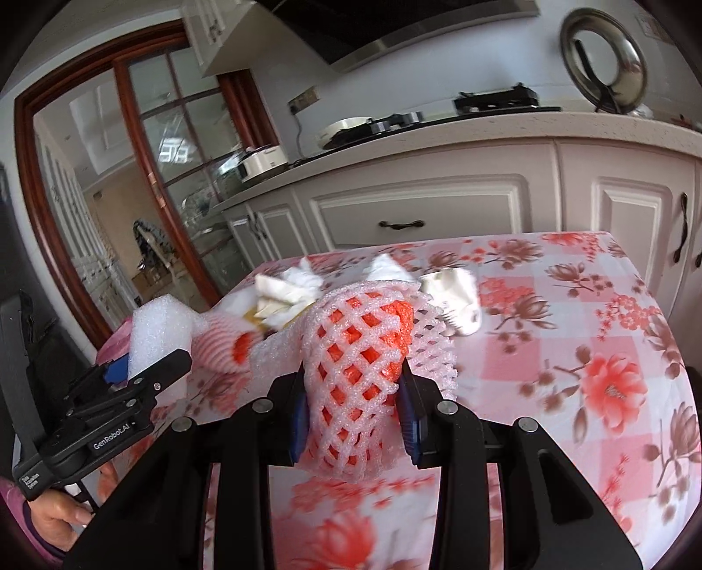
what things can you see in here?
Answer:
foam netting, a floral tablecloth, white cabinets, a stove, a range hood, a round metal lid or pan, a glass-paned door, black grippers, a hand
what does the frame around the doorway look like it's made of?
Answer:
it looks like reddish-brown wood.
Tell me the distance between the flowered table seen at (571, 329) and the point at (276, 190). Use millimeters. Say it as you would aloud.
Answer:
eight hundred ninety-nine millimetres
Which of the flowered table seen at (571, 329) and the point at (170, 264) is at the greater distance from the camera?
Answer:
the point at (170, 264)
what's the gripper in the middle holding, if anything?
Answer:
it's gripping a pinkish-white foam net with something orange-red showing through.
